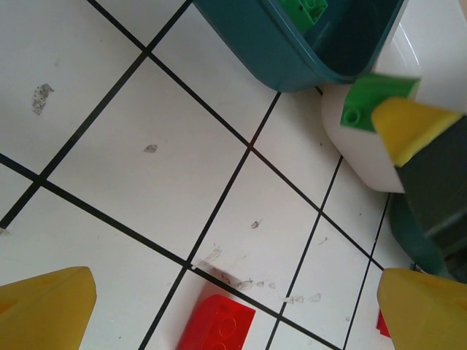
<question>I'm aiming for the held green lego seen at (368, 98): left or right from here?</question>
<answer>right</answer>
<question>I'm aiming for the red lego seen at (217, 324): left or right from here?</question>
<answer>left</answer>
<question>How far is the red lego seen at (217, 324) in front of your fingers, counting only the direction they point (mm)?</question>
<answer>53 millimeters</answer>
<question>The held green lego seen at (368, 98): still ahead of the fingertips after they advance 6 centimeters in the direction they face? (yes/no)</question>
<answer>yes</answer>
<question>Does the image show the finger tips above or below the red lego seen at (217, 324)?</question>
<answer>above</answer>
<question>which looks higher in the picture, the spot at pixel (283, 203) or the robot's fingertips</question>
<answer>the spot at pixel (283, 203)</answer>
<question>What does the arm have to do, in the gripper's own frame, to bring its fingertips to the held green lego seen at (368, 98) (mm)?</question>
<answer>right 82 millimeters, up 37 millimeters and forward 111 millimeters</answer>
